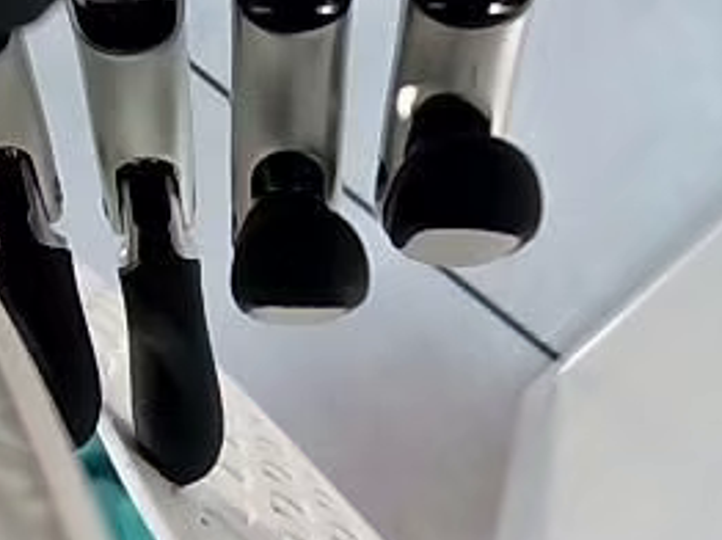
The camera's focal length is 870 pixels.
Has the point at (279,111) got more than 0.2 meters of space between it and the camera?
no

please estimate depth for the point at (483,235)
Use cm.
11.4

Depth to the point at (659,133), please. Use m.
0.541

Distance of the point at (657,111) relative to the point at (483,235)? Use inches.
18.0

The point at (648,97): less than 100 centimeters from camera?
yes

